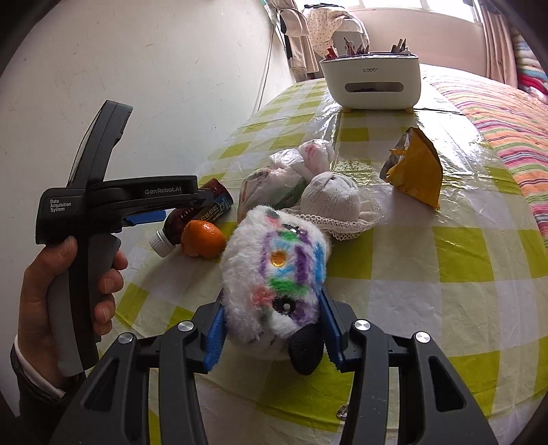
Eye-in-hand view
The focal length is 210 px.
(1) Length of the straight line joining point (250, 129) and point (122, 261)? I need it in centimetres. Just the number.
Solution: 42.6
(2) What distance is point (336, 346) from the camera at? I need it in centimetres. Just the number.
Solution: 7.0
(3) Which is farther from the spot the photo was taken from, point (188, 347) or point (250, 129)?
Solution: point (250, 129)
(4) In this picture, how far from the camera is point (122, 261)? I need it in centimetres. Just the number.
Solution: 14.6
(5) What is the depth value of point (414, 342)? I need it in centimetres. Just the number.
Solution: 6.0
